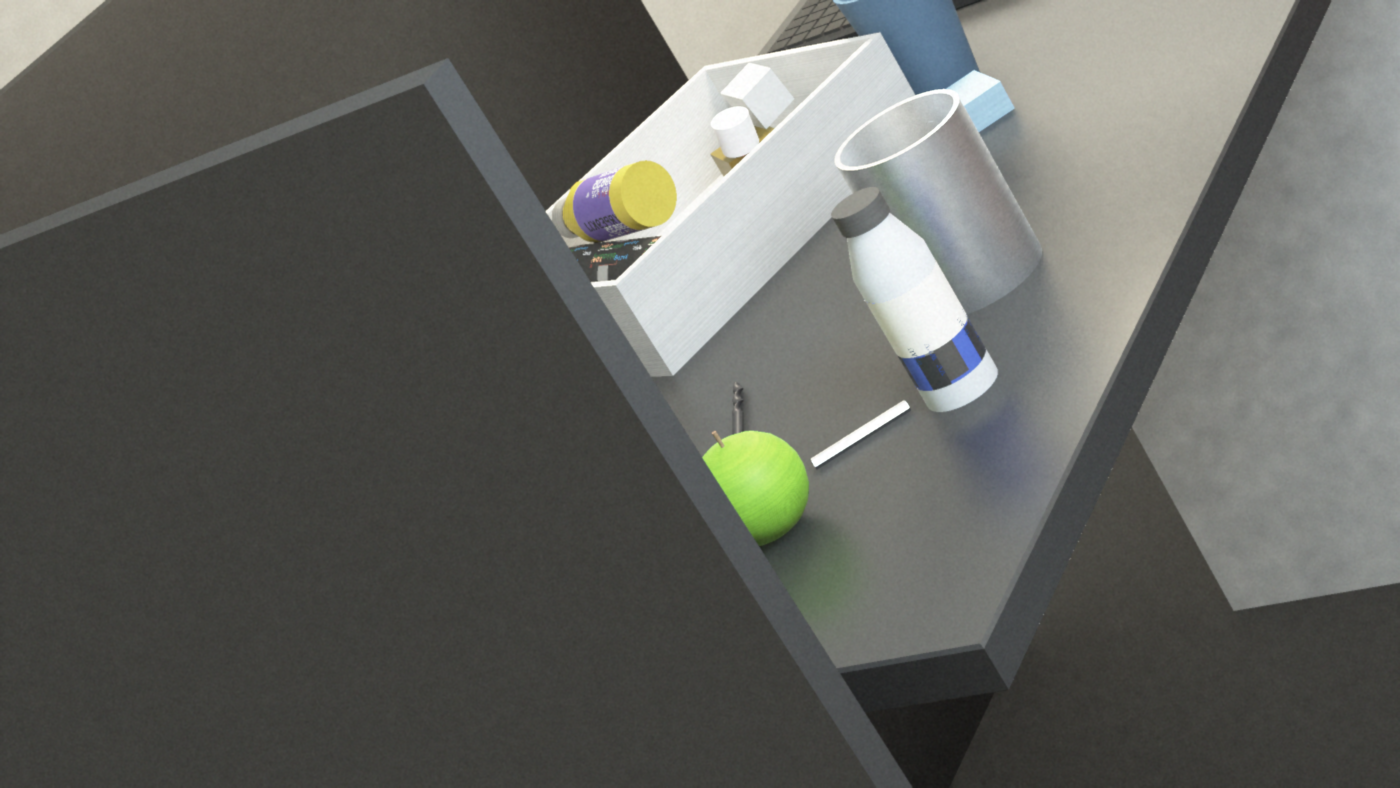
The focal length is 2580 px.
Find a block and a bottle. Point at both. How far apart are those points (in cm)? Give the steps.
Block: pixel (758, 94), depth ≈ 186.5 cm
Bottle: pixel (617, 203), depth ≈ 177.7 cm
Gap in the image plane ≈ 13.1 cm
Depth gap = 186.5 - 177.7 = 8.8 cm
Straight-line distance = √(gap in the image plane² + depth gap²) = √(13.1² + 8.8²) = 15.8 cm
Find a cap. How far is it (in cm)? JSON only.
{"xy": [735, 132], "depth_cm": 184.1}
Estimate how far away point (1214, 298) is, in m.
2.484
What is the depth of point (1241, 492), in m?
2.612
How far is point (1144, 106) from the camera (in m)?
1.667
